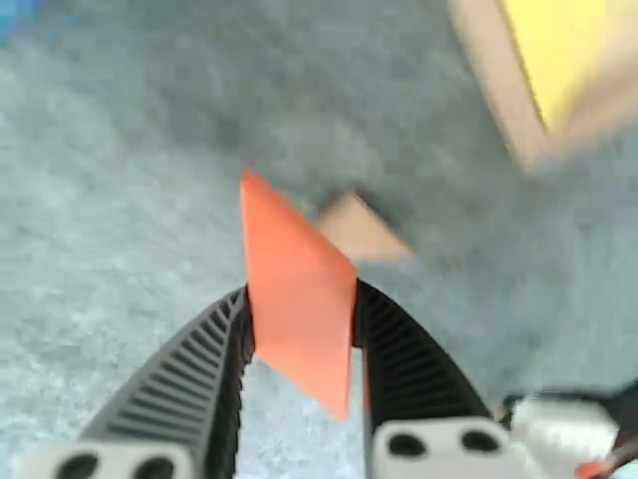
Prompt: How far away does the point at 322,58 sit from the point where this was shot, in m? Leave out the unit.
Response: 0.127

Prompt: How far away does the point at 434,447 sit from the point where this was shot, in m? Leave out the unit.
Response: 0.071

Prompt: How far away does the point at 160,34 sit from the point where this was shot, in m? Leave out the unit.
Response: 0.120

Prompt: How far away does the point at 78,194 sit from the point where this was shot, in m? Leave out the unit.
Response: 0.143

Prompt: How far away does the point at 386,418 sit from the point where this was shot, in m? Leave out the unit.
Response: 0.081

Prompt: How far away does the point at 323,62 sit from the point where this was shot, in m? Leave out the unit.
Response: 0.128

